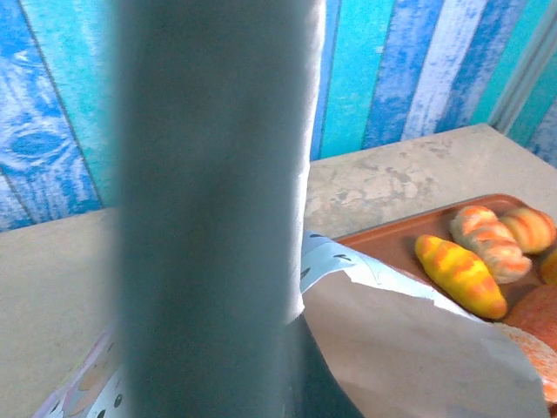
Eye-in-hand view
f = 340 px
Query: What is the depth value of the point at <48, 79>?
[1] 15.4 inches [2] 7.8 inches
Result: 1
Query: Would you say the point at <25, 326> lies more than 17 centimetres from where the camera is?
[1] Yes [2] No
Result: 1
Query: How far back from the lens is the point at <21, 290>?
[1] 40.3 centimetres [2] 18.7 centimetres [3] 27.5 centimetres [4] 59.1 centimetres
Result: 1
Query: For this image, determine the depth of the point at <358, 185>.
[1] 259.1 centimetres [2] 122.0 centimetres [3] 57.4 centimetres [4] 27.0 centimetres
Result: 3
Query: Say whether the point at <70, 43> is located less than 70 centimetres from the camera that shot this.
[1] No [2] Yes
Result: 2
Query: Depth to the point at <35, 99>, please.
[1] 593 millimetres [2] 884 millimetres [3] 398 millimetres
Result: 3
